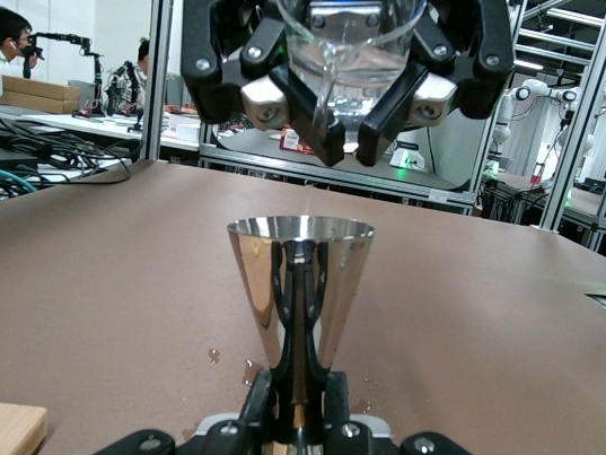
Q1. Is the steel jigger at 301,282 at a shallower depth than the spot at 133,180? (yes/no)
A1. yes

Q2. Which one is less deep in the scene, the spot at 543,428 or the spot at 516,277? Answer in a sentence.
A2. The spot at 543,428 is nearer the lens.

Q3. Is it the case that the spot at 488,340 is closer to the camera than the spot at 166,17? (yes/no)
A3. yes

